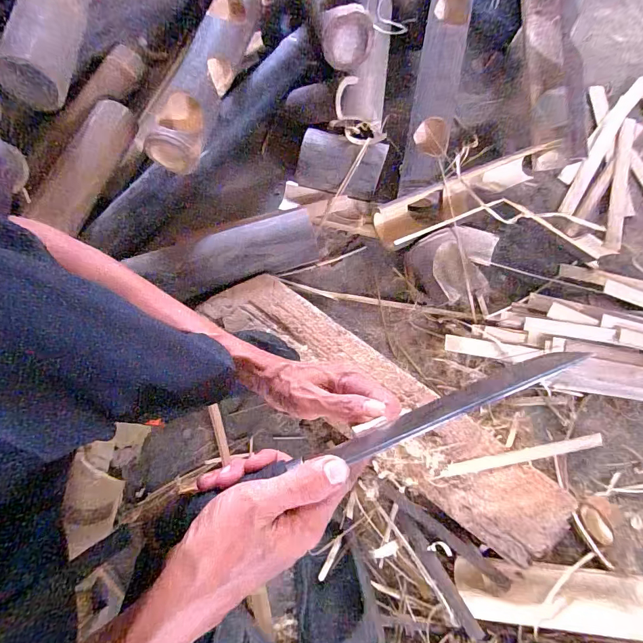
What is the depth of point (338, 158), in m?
0.553
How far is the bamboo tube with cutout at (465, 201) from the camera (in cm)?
58.3
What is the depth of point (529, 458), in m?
0.519
